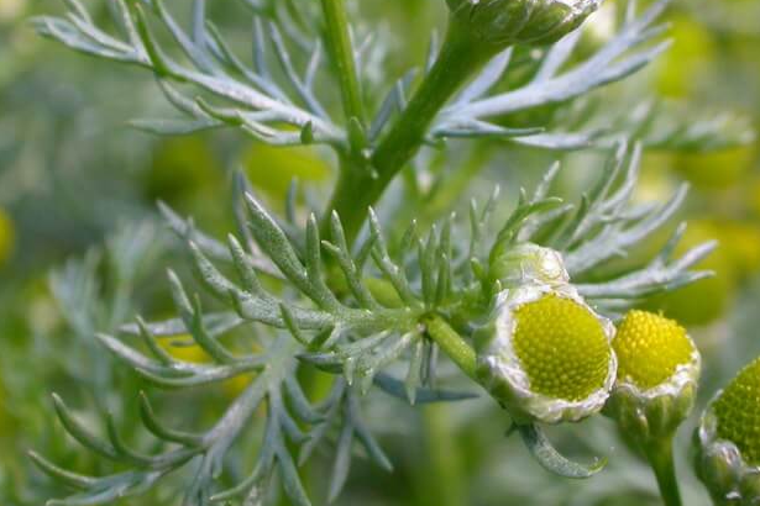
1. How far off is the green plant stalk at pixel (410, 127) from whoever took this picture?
About 9.3 centimetres from the camera.
